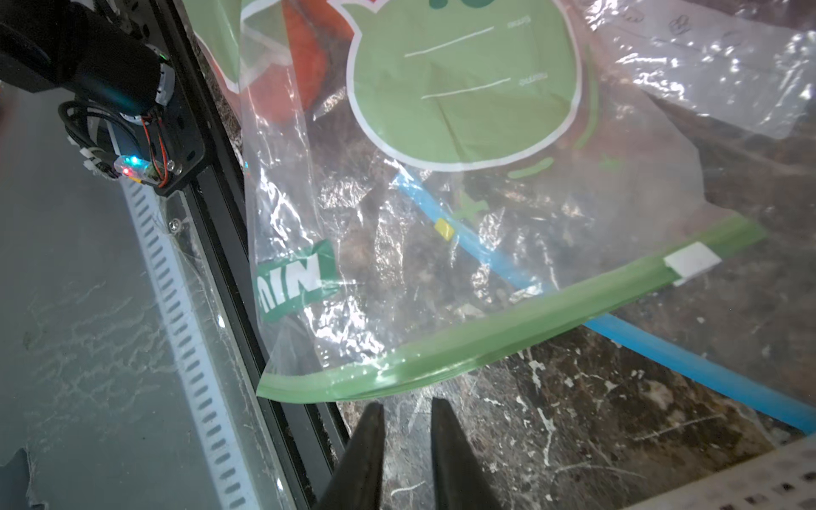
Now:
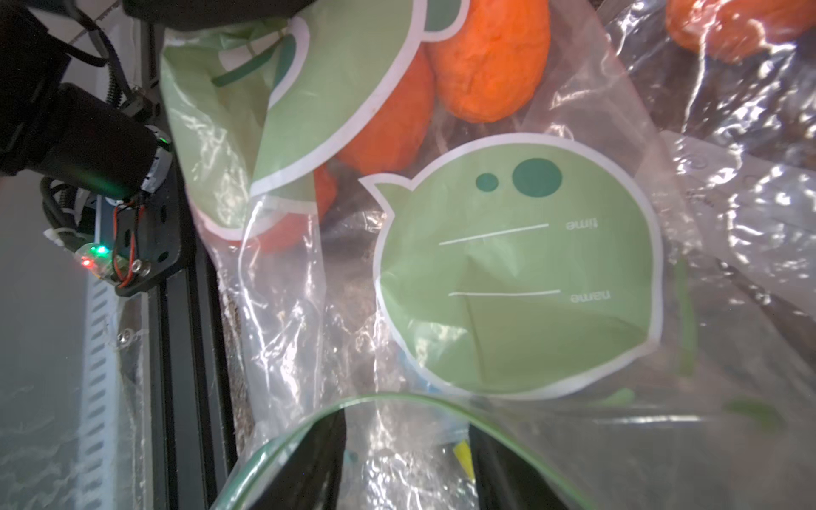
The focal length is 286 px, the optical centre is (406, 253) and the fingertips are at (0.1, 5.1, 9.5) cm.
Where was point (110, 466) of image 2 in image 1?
[190, 313]
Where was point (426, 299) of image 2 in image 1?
[402, 103]
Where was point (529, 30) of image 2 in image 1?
out of view
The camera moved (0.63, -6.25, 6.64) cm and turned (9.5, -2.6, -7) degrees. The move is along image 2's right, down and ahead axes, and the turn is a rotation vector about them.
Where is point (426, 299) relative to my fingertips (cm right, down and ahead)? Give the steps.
Match in image 1: (402, 103)
Lens distortion: small, but non-square pixels can throw off triangulation
Depth by eye ≈ 10.1 cm
Right of the camera = (x − centre x) × depth / focal length = (426 − 406) × 10.1 / 286 = 0.7 cm
Down from the camera = (y − centre y) × depth / focal length = (299 − 253) × 10.1 / 286 = 1.6 cm
From the fingertips = (right, down, depth) − fingertips = (0.7, 1.6, 10.1) − (0.1, 5.1, 9.5) = (0.6, -3.5, 0.6) cm
Between the fingers? no
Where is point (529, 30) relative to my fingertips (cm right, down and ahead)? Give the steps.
Match in image 1: out of view, so can't triangulate
Depth by eye ≈ 11.8 cm
Right of the camera ≈ 5.1 cm
Down from the camera ≈ -8.6 cm
From the fingertips = (right, down, depth) − fingertips = (5.1, -8.6, 11.8) − (0.1, 5.1, 9.5) = (5.0, -13.7, 2.3) cm
Between the fingers? no
